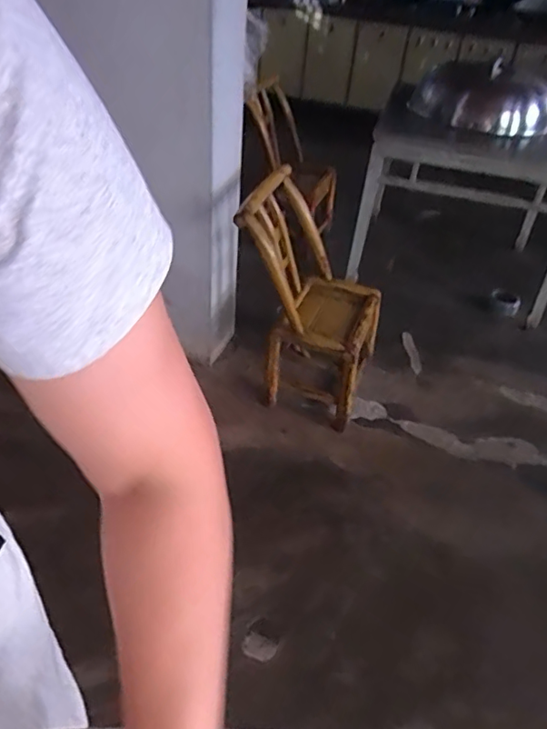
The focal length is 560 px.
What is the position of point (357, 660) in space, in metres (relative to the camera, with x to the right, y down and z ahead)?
(0.192, 0.674, 1.284)

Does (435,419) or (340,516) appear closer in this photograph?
(340,516)

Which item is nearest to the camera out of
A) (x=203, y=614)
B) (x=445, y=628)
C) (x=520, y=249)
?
(x=203, y=614)

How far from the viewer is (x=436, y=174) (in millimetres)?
2108

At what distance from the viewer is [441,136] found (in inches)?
81.07

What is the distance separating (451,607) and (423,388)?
80.8cm

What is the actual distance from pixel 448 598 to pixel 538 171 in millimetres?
1485

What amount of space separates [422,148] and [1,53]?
85.00 inches

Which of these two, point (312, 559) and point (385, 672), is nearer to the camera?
point (385, 672)

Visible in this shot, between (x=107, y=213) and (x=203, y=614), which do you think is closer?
(x=107, y=213)

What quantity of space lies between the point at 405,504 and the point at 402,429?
302 mm

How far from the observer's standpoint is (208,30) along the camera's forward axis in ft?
4.306

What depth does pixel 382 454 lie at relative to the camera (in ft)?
5.794

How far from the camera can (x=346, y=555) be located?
1484mm

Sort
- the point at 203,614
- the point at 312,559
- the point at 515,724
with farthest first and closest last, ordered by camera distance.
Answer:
1. the point at 312,559
2. the point at 515,724
3. the point at 203,614

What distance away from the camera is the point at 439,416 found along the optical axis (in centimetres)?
190.7

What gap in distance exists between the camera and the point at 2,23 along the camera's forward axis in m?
0.182

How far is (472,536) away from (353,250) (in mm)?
1432

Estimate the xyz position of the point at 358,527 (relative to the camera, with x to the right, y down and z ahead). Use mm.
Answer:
(234, 449, 1551)

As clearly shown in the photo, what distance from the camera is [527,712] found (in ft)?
3.924

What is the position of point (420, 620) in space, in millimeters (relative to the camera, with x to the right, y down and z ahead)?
(351, 612, 1347)

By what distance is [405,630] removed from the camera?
4.352 ft

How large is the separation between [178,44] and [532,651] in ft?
5.273
